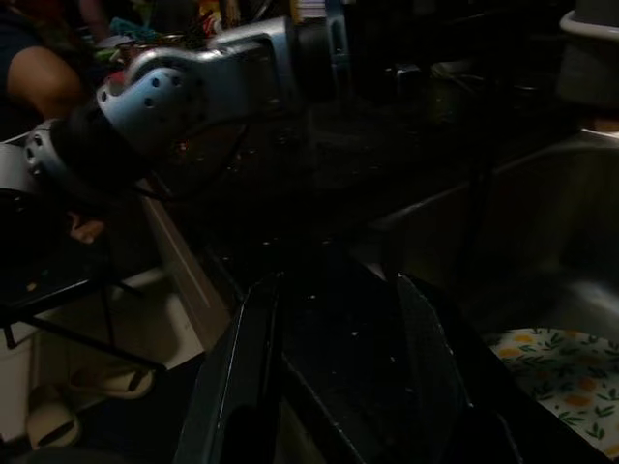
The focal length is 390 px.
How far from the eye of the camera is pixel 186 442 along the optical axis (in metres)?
0.063

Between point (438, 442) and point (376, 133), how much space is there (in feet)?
1.226

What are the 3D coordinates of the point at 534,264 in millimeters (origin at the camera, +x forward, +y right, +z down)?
(479, 281, 51)

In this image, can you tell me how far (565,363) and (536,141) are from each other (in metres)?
0.222

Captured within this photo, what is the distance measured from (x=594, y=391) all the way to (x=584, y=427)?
0.043 meters

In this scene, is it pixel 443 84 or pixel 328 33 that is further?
pixel 443 84

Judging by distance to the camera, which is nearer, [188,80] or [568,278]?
[188,80]

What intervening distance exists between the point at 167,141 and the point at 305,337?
15.4 cm

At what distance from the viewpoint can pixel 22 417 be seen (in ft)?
3.568

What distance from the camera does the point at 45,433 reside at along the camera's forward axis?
101.4cm

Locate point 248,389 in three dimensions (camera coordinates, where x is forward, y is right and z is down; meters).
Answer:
(0.068, -0.010, 0.029)

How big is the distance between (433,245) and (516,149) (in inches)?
5.46

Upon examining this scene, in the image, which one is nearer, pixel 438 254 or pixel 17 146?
pixel 17 146

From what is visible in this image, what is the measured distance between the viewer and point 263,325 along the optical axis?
83 millimetres

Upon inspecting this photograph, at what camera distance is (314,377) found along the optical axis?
16.3 cm

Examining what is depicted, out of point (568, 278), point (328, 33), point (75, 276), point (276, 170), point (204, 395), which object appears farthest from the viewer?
point (75, 276)

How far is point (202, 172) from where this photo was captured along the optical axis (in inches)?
14.23

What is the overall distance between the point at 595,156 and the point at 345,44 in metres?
0.355

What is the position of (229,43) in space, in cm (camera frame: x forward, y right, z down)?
(22.5, -4.4, -10.4)

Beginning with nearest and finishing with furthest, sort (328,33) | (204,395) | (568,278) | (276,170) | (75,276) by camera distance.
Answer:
(204,395) < (328,33) < (276,170) < (568,278) < (75,276)

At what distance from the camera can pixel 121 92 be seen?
0.773ft

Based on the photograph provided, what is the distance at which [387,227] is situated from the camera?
0.322 meters

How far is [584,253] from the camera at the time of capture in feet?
1.520
